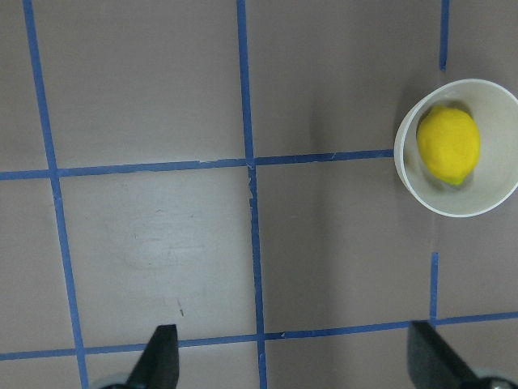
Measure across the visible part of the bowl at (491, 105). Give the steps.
Actual span ~ 14.7 cm
Edges: (456, 81), (456, 216)
Span in the image = 216 - 81 = 135 px
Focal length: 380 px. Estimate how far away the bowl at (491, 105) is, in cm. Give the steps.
Depth = focal length * actual span / span in the image = 380 * 14.7 / 135 = 41.4 cm
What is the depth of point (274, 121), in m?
0.458
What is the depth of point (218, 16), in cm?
43.3
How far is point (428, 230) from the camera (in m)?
0.497
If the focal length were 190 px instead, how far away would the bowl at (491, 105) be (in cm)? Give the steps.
Depth = focal length * actual span / span in the image = 190 * 14.7 / 135 = 20.7 cm
